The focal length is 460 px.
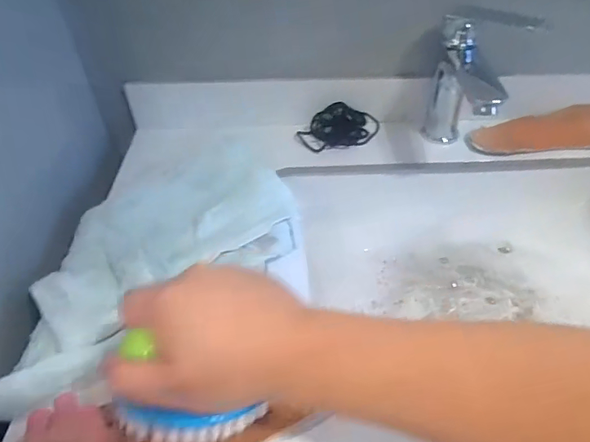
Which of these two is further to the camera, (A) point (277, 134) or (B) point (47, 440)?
(A) point (277, 134)

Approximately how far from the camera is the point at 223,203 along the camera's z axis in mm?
495

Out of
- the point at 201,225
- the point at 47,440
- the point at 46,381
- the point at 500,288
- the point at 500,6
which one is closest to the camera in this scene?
the point at 47,440

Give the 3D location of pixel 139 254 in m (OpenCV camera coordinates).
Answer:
(-0.143, 0.031, 0.442)

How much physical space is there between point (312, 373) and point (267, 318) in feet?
0.131

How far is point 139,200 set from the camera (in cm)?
50.3

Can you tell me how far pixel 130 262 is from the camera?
43.6 centimetres

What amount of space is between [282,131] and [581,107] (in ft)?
1.281

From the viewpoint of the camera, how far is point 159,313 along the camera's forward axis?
0.269m

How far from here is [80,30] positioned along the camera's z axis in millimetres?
541

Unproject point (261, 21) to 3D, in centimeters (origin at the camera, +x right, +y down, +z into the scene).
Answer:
(-4.1, -25.1, 59.1)

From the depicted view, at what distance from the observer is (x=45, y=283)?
0.429 meters

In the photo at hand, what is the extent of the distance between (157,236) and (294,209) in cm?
14.5

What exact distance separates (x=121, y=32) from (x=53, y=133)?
141 millimetres

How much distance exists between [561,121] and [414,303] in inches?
12.46

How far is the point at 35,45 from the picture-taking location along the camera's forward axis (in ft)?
1.648

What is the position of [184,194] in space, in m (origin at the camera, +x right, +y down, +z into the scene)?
(-0.116, -0.028, 0.506)

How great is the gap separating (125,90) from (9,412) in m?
0.381

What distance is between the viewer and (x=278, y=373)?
0.255 m

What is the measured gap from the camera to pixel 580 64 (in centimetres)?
87.7

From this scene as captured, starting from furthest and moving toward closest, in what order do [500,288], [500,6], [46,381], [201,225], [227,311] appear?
[500,6], [500,288], [201,225], [46,381], [227,311]

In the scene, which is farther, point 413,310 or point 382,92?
point 382,92
